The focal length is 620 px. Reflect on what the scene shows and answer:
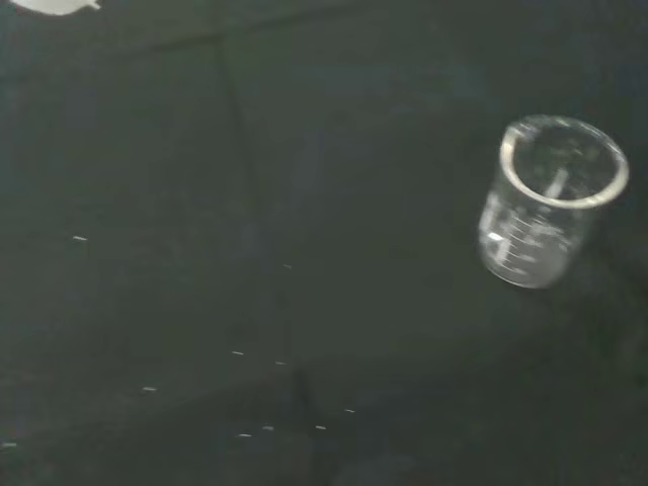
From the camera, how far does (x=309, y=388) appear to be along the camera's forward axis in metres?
0.39

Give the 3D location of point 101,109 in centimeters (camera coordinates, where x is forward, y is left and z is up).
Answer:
(54.2, 19.6, 11.7)

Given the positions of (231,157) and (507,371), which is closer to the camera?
(507,371)

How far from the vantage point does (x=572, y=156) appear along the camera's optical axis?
0.40 meters

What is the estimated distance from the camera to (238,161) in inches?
19.79

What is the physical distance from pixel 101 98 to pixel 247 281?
238 mm

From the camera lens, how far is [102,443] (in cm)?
37.9

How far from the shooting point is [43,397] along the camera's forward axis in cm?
39.7

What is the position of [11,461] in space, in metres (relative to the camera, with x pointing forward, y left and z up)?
(0.376, 0.190, -0.131)

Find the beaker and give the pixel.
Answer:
(547, 201)

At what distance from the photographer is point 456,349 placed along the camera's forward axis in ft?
1.33

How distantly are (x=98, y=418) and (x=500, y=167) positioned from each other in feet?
0.96

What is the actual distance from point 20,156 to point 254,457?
0.32 meters

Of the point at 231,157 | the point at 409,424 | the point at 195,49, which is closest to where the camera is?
the point at 409,424

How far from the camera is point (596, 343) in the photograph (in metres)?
0.40

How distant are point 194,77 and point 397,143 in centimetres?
19.7

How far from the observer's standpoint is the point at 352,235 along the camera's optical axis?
45.8 cm

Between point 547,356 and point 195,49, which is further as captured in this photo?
point 195,49
